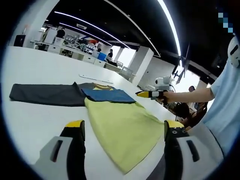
The distance from the spot at pixel (63, 70) to the light blue sleeve seen at (108, 95) is 13.9 inches.
Seen from the camera, the spot at pixel (99, 67) lies at a depth of 42.4 inches.
The distance between the camera and the spot at pixel (63, 70) comes out to 15.3 inches.
From the viewpoint of this photo, the light blue sleeve seen at (108, 95) is 15.4 inches away.
The distance from the camera to the spot at pixel (152, 137) is 9.3 inches.
